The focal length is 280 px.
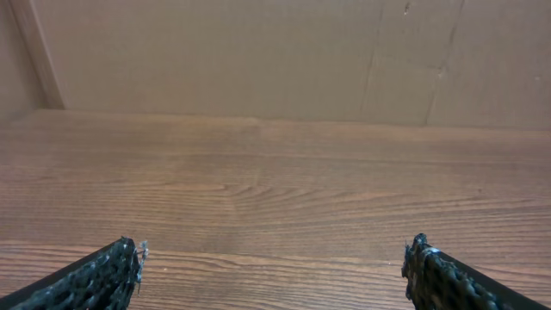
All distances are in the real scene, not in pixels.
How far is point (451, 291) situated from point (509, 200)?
427 mm

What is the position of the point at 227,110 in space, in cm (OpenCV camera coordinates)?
(-10.8, -9.9, 61.9)

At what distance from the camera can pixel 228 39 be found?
0.55 meters

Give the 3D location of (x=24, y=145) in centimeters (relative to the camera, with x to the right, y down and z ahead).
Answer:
(-44.3, -1.7, 48.6)

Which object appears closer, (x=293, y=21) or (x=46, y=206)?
(x=46, y=206)

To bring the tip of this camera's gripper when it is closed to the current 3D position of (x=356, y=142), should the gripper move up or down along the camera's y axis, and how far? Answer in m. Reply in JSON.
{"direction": "up", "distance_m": 0.058}

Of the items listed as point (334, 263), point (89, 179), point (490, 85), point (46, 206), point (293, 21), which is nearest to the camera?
point (334, 263)

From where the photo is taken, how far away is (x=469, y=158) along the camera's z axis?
19.30 inches

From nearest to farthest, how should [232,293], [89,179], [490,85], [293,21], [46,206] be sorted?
[232,293], [46,206], [89,179], [293,21], [490,85]

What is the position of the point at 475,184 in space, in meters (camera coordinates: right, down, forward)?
(0.304, 0.045, 0.423)

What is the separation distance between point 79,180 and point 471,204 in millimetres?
558

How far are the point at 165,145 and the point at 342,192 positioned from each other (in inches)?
12.60

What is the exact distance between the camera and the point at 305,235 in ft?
1.07

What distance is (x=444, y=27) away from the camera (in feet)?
1.71

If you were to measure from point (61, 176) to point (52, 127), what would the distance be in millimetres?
210

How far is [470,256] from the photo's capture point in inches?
12.01

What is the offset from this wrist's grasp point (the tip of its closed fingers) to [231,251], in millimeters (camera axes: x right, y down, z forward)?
(-48, 70, 208)

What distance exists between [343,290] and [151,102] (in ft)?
1.79

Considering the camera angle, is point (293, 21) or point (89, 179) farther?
point (293, 21)

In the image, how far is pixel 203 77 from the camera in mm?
584

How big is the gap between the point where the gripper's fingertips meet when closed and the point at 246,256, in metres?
0.22

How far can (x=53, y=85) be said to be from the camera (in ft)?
1.99

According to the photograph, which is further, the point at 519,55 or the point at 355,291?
the point at 519,55

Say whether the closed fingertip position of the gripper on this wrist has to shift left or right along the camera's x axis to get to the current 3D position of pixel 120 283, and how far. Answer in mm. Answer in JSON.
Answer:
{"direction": "left", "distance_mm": 47}

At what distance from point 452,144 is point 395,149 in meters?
0.12

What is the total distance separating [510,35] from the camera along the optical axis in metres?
0.53

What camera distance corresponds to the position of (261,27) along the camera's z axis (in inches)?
21.00
